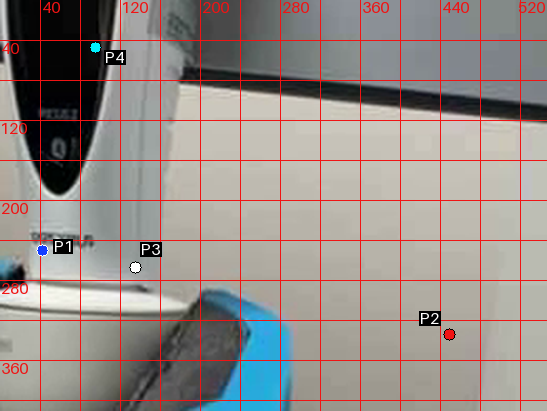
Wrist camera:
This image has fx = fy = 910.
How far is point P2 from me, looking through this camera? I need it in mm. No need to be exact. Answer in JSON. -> {"estimate_mm": 792}
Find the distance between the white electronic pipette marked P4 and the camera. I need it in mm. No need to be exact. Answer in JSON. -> {"estimate_mm": 127}
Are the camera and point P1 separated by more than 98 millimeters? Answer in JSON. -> {"estimate": true}
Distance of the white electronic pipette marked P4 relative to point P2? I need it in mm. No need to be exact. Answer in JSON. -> {"estimate_mm": 702}
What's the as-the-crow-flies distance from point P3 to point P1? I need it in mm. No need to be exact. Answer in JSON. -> {"estimate_mm": 12}
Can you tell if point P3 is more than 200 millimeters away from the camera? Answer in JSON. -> {"estimate": false}
